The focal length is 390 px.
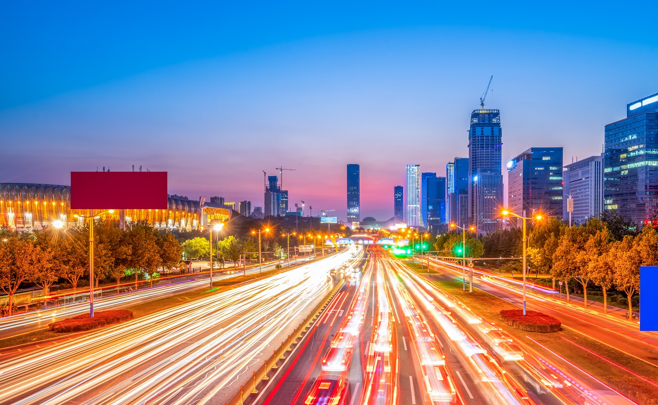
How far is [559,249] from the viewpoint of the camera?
39.9m

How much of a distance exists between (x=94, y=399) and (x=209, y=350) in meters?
7.32

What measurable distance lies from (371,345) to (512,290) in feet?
121

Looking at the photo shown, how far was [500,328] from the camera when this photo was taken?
28.6 metres

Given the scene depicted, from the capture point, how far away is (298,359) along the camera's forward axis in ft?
69.3

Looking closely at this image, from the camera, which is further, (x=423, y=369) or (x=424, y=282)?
(x=424, y=282)

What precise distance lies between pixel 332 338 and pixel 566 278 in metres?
28.7

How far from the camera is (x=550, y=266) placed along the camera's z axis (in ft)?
156

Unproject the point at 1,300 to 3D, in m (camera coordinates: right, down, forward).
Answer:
(-30.18, 9.03, 36.34)

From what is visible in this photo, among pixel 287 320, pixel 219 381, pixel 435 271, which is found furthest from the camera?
pixel 435 271

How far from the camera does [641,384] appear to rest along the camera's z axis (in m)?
18.0

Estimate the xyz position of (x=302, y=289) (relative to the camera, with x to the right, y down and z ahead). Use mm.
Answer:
(-3403, 11138, 50500)

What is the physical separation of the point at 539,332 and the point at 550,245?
68.0 ft

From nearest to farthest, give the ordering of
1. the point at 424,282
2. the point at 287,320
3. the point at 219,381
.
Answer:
the point at 219,381 → the point at 287,320 → the point at 424,282

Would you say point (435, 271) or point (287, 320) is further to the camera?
point (435, 271)

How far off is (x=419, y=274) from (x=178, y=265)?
45.4 m

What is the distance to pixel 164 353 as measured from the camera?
2186 centimetres

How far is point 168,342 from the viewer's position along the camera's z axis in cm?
2431

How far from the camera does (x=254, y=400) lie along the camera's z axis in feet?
52.3

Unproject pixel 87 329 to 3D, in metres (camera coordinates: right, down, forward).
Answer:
(-17.10, 8.99, 27.84)

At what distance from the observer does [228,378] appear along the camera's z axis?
18.3 meters

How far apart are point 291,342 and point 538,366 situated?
13596 millimetres

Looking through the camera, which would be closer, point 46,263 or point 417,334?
point 417,334
